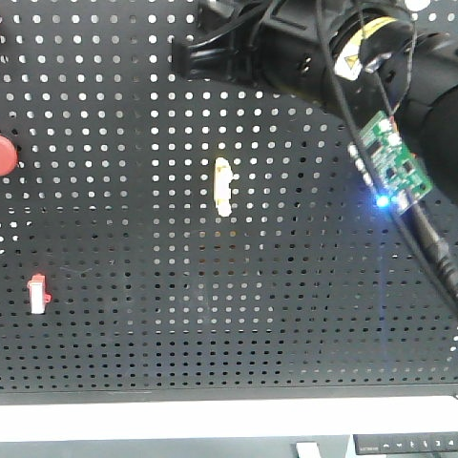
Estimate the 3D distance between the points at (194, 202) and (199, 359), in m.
0.202
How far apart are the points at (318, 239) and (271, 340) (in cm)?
13.5
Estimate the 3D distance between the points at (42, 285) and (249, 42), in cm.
32.5
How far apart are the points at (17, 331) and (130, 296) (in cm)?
13.8
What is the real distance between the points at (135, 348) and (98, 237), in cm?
15.0
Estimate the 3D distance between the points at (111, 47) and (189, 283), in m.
0.251
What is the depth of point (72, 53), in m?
0.404
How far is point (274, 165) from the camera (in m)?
0.453
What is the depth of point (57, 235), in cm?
47.8
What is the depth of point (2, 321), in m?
0.525
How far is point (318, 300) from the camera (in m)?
0.525
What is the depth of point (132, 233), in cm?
48.3
